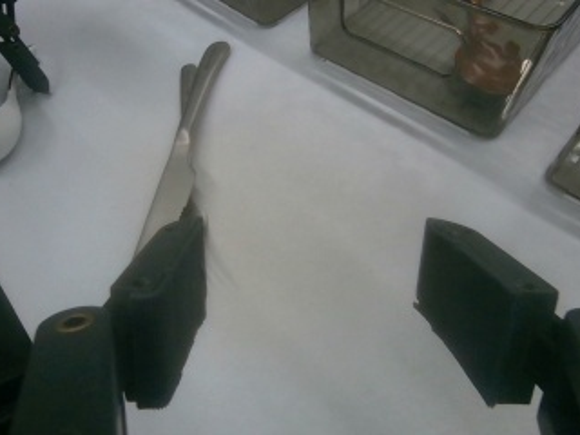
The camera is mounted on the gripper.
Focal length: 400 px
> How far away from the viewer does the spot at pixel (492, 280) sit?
Approximately 7.3 centimeters.
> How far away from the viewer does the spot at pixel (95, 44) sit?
Approximately 33.5 centimeters.
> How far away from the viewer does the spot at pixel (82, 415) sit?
Approximately 4.7 centimeters.
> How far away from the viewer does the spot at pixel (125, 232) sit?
Approximately 23.5 centimeters.
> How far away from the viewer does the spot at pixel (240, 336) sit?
Approximately 19.8 centimeters.
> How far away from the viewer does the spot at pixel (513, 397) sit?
Approximately 7.2 centimeters.
